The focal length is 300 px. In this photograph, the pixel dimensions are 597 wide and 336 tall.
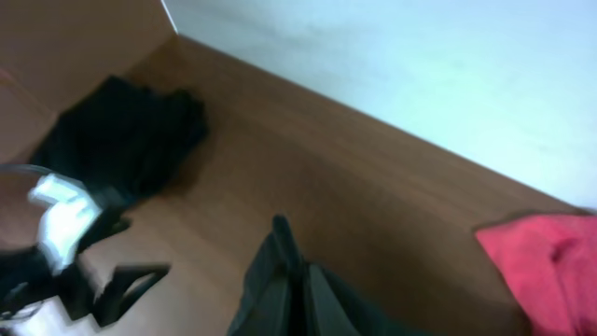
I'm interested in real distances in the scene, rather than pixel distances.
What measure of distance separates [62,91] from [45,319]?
21.06 inches

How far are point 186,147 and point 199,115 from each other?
0.293ft

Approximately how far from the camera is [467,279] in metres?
0.496

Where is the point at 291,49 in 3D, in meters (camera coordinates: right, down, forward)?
(-0.010, -0.270, 0.693)

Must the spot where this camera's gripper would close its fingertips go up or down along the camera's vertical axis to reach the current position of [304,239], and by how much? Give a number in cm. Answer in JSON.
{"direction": "down", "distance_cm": 9.8}

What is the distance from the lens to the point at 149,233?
589mm

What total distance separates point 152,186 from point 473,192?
0.634m

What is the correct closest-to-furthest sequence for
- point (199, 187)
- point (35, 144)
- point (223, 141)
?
point (199, 187) → point (223, 141) → point (35, 144)

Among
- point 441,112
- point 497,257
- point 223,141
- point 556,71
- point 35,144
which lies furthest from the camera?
point 35,144

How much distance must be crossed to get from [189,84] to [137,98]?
0.497 feet

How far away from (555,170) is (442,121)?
0.200 metres

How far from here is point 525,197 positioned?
1.843ft

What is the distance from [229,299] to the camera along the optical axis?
0.512 meters

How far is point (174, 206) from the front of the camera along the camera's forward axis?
2.025 feet

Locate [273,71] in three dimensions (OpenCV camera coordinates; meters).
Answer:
(-0.058, -0.252, 0.798)

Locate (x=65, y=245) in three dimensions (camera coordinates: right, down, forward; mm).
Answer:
(-232, 79, 302)

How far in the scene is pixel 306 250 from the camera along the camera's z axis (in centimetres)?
54.5

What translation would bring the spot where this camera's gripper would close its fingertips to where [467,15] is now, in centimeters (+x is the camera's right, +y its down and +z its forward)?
(24.2, -24.8, 32.7)

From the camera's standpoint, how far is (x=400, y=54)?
1.749ft

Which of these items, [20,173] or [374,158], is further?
[20,173]

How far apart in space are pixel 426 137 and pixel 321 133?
0.225m

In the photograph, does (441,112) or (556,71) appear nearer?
(556,71)

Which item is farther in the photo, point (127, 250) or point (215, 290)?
point (127, 250)

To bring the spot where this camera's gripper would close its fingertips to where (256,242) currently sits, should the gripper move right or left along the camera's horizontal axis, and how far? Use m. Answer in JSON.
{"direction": "left", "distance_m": 0.072}

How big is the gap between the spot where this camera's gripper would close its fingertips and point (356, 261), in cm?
46.4

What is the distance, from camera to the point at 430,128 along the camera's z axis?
2.031ft

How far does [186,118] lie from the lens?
685 millimetres
